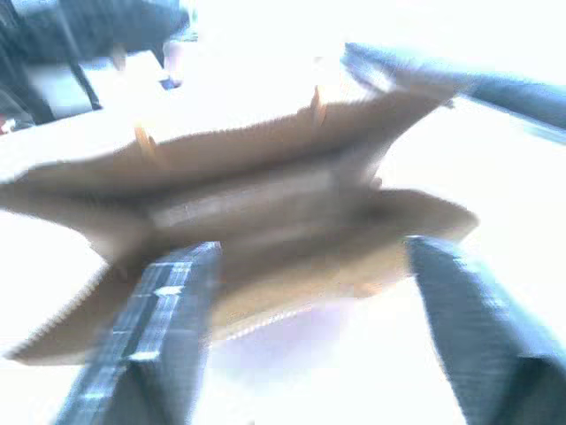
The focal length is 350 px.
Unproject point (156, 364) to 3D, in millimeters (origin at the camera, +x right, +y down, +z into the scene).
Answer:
(-20, 26, 59)

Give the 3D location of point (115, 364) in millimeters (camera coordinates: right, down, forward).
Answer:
(-26, 25, 56)

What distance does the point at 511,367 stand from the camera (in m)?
0.060

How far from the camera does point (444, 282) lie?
0.081m

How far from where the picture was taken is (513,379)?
0.198ft

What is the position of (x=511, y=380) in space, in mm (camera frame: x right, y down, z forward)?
(41, 30, 61)

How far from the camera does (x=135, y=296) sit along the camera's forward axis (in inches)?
2.64

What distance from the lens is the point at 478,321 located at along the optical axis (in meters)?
0.068

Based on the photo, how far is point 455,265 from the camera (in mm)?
77

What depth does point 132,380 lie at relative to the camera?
0.057 metres

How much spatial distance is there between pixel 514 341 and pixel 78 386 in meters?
0.073

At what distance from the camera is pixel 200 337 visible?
0.253 ft

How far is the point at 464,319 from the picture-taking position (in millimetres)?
72
